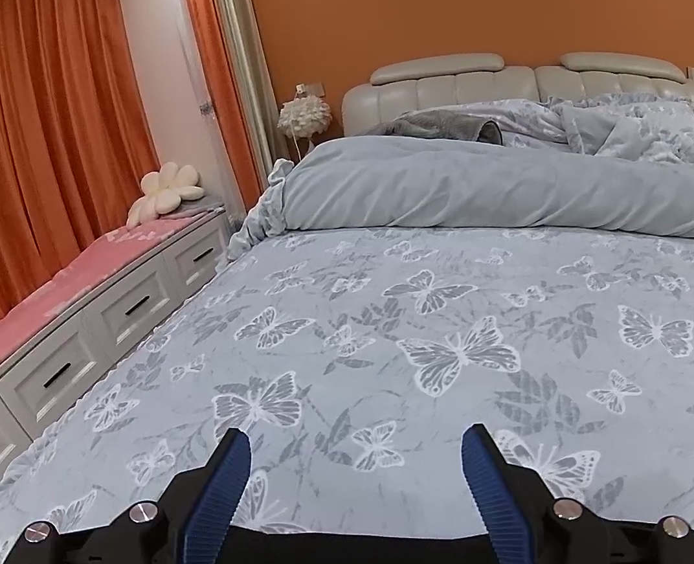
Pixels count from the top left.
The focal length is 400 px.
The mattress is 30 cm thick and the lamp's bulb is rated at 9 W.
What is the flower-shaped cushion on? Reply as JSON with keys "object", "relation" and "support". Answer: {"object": "flower-shaped cushion", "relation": "on", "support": "bench with drawers"}
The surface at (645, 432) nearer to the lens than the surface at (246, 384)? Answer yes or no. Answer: Yes.
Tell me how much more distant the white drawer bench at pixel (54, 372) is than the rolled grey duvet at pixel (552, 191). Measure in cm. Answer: About 32.5 cm.
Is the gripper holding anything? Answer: No, it's empty
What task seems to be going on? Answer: The robot seems to be making or tidying the bed.
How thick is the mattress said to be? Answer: 30 cm
